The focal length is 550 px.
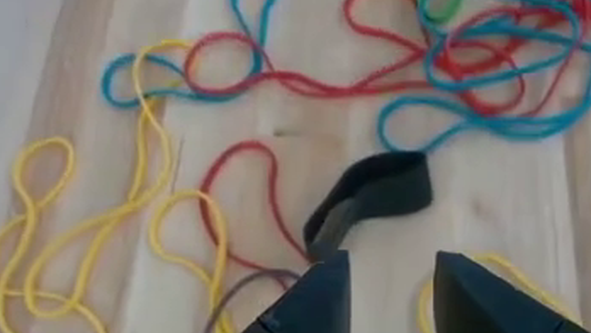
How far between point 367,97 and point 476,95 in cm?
4.6

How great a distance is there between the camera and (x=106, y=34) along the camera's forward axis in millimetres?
302

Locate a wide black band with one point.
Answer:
[369,201]

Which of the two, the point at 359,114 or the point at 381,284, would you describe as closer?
the point at 381,284

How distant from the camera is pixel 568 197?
0.200m

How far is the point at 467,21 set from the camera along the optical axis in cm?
23.7

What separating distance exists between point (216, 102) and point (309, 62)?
0.047 metres

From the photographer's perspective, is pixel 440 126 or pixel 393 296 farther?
pixel 440 126

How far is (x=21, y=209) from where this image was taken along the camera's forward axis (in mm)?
270

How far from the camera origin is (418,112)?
0.231 metres

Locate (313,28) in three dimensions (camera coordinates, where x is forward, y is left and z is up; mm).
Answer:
(266, -9, 66)

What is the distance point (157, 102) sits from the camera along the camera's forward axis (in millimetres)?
273

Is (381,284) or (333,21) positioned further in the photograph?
(333,21)

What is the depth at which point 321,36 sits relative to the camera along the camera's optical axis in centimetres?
26.2

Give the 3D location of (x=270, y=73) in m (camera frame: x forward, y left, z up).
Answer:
(0.259, 0.011, 0.042)

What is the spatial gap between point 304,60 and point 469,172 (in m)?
0.094

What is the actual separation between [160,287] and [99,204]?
0.173 ft

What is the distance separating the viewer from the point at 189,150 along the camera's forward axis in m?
0.257
